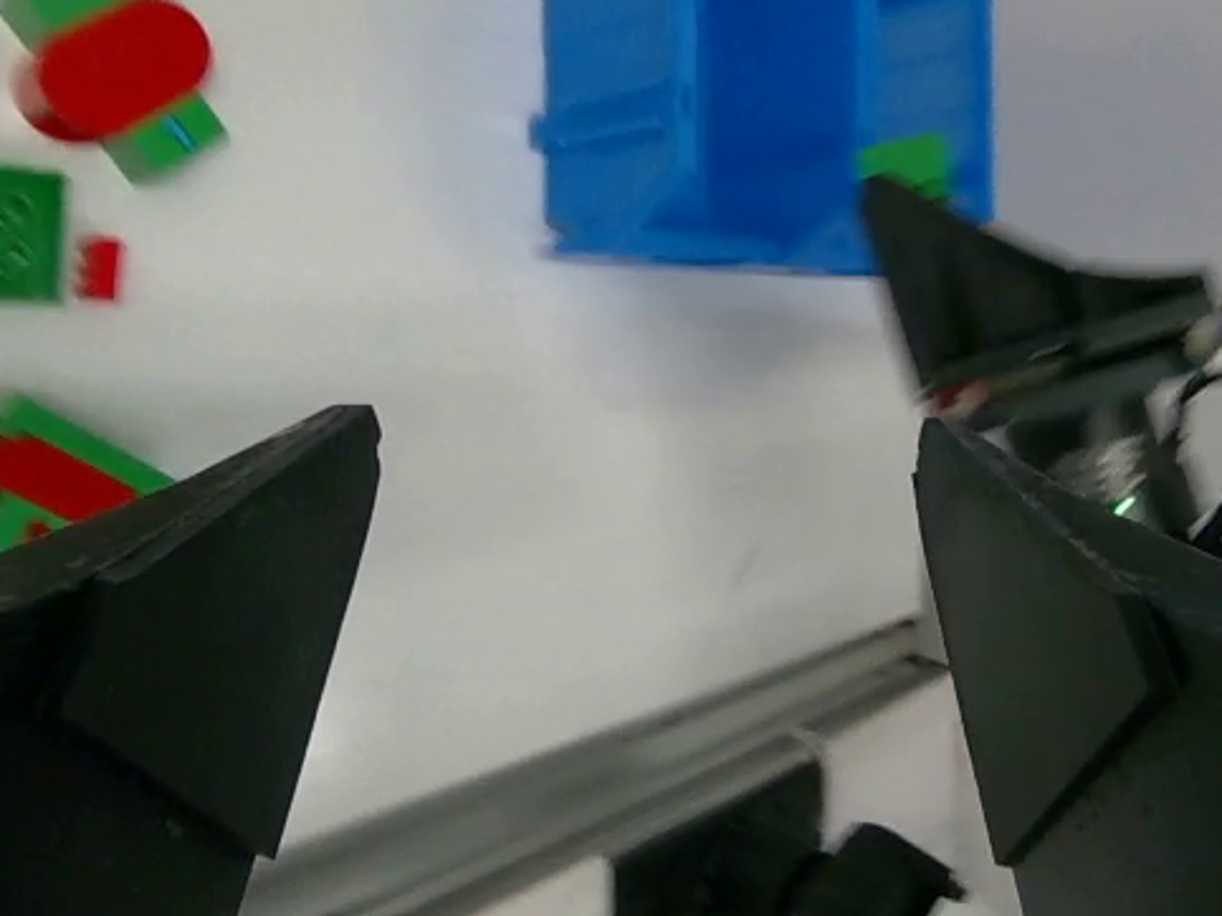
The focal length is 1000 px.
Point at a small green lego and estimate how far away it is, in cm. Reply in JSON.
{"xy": [8, 208], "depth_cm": 33.6}
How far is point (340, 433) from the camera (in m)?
0.14
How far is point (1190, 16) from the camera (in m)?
0.71
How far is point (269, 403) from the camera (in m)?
0.42
